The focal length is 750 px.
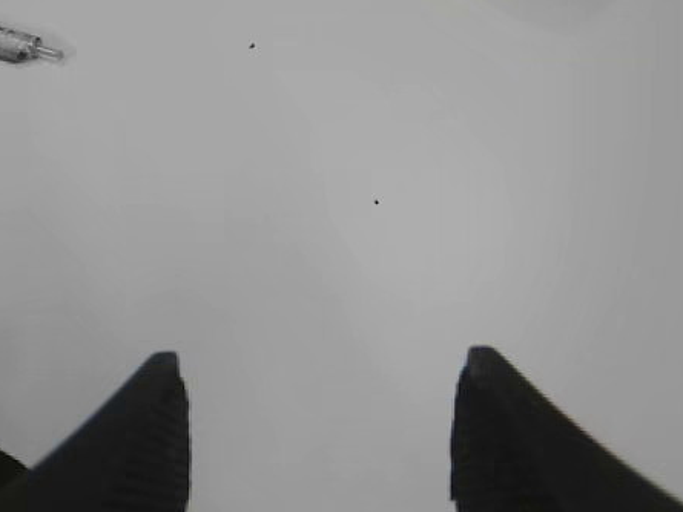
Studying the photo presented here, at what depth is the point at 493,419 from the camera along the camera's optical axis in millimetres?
99

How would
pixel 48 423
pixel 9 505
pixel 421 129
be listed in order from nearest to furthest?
pixel 9 505 < pixel 48 423 < pixel 421 129

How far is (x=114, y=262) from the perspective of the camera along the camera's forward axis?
1.218 ft

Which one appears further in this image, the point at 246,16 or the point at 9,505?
the point at 246,16

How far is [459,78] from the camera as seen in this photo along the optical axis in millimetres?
405

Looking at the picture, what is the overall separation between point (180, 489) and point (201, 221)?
0.905ft

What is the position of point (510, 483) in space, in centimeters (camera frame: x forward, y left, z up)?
(9.5, -2.1, -2.8)

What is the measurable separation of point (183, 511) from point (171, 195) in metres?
0.278

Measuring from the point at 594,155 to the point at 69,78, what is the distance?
28.1cm

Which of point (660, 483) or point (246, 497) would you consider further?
point (660, 483)

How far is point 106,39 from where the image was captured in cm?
37.4

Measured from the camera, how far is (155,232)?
37.5cm

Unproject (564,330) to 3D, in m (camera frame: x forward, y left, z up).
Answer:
(0.410, -0.119, -0.040)

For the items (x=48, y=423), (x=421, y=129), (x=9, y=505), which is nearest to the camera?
(x=9, y=505)

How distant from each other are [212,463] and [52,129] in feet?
0.600

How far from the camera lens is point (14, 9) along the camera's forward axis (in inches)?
14.42

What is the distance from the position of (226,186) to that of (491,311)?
155 mm

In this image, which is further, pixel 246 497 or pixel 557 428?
pixel 246 497

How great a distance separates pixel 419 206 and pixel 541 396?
0.992 ft

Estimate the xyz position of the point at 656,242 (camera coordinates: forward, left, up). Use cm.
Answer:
(42.1, -17.3, 0.8)

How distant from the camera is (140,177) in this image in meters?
0.374

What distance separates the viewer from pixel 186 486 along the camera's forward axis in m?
0.117

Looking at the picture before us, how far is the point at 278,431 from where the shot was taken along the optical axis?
383mm
